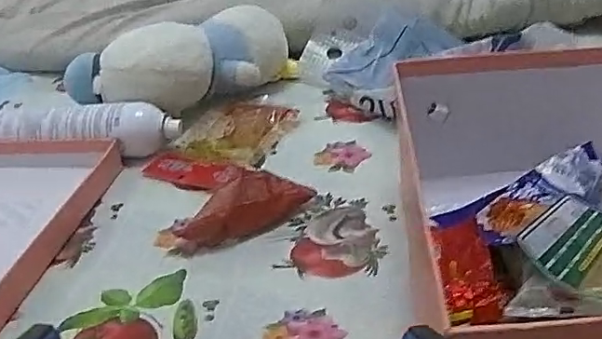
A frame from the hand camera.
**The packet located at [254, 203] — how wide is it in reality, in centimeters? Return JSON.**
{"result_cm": 4.9}

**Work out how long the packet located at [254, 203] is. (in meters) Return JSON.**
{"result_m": 0.115}

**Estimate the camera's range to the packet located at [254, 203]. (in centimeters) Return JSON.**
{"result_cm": 58.9}

